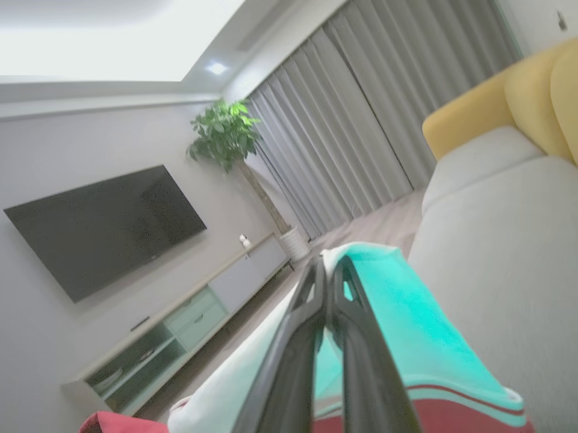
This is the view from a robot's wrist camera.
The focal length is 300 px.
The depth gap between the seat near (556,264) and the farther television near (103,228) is 1.9 m.
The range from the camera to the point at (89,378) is 1.8 m.
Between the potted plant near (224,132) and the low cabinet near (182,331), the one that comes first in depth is the low cabinet.
